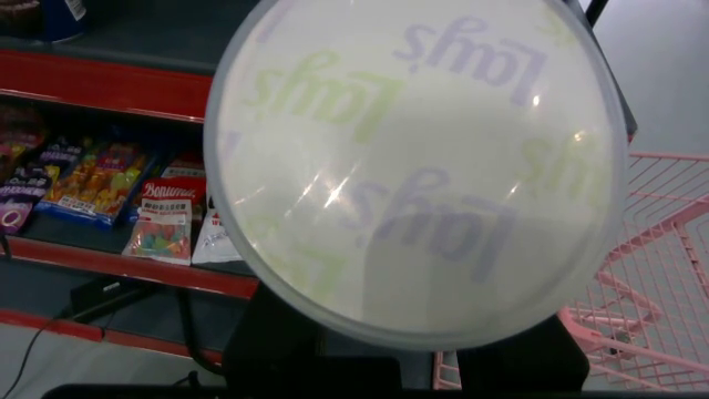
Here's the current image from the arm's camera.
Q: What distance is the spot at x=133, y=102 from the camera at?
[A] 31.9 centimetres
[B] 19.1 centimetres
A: [A] 31.9 centimetres
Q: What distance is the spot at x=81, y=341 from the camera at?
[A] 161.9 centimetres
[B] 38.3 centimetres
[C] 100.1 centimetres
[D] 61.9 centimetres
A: [C] 100.1 centimetres
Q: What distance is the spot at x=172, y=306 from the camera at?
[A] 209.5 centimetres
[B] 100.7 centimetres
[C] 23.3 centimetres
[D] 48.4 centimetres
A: [B] 100.7 centimetres
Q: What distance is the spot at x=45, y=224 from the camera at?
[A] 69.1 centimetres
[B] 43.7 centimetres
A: [A] 69.1 centimetres
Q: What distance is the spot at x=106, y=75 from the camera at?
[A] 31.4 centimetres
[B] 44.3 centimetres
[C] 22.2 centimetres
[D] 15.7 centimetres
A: [A] 31.4 centimetres
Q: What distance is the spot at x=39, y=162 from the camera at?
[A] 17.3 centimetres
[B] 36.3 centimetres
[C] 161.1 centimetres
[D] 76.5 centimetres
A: [D] 76.5 centimetres
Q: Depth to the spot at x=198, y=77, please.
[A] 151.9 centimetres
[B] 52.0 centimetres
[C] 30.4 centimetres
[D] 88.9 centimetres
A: [C] 30.4 centimetres
